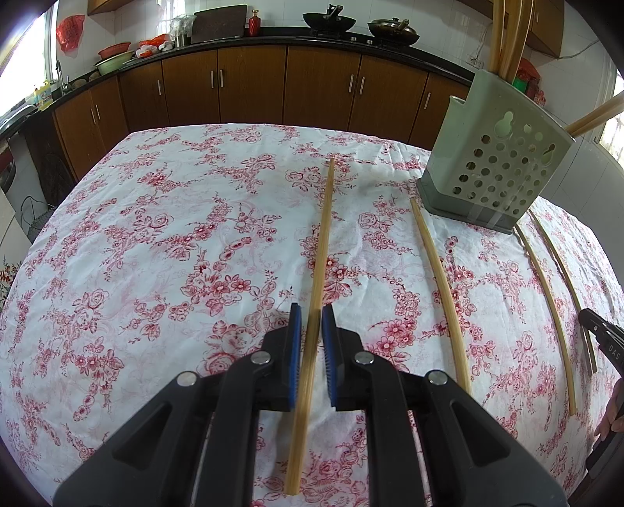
please estimate depth for the point at (166,272)
[inches] Roughly is fine. Answer: 5
Depth reading at the point at (479,374) in inches? Roughly is fine. Answer: 4
What's the distance from my viewpoint to the point at (428,304) in inches? Roughly is fine. Answer: 6
From the camera's point of view, which is nearer: the point at (229,264) or the point at (261,128)? Answer: point at (229,264)
how far away is the point at (497,290) from the camera in this shot
[inches] Roughly is fine. Answer: 6
